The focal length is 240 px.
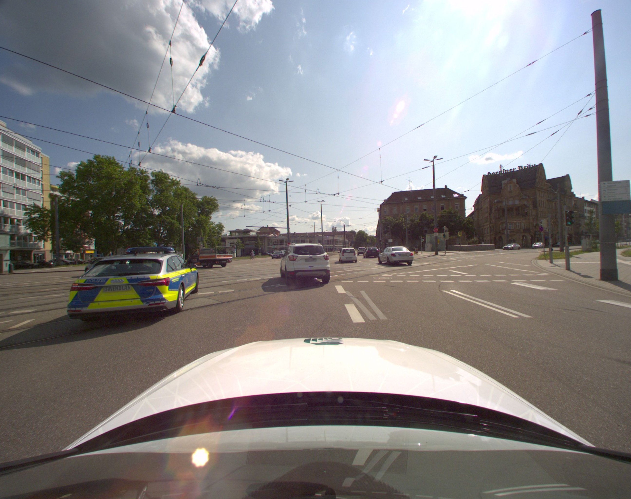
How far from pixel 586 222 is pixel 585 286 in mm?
37868

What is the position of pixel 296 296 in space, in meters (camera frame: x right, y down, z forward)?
(-0.73, 1.48, 7.27)

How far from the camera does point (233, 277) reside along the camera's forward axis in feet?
43.5

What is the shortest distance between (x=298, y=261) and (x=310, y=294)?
1.66m

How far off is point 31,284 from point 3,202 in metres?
43.3

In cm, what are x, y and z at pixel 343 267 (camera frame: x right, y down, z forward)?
(173, 143, 1746)

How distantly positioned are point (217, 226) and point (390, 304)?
66.6 metres

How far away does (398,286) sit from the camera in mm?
8673

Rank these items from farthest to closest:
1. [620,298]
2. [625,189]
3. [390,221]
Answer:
1. [390,221]
2. [625,189]
3. [620,298]

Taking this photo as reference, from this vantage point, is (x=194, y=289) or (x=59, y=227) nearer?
(x=194, y=289)

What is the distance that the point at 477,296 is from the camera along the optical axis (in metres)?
6.92

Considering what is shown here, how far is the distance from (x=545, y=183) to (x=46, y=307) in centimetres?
11228

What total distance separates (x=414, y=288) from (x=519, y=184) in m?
87.2

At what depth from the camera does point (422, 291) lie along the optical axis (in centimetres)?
774

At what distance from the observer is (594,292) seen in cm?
722

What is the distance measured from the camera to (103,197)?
3916cm

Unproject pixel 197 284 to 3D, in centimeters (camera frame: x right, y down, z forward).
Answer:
(-426, 124, 821)

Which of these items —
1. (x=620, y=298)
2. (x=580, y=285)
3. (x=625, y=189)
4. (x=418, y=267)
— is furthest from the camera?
(x=418, y=267)

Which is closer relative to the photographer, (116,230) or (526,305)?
(526,305)

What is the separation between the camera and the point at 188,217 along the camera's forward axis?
2062 inches

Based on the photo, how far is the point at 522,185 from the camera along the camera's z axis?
78.8m

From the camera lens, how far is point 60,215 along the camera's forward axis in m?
40.1

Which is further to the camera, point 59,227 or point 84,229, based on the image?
point 84,229
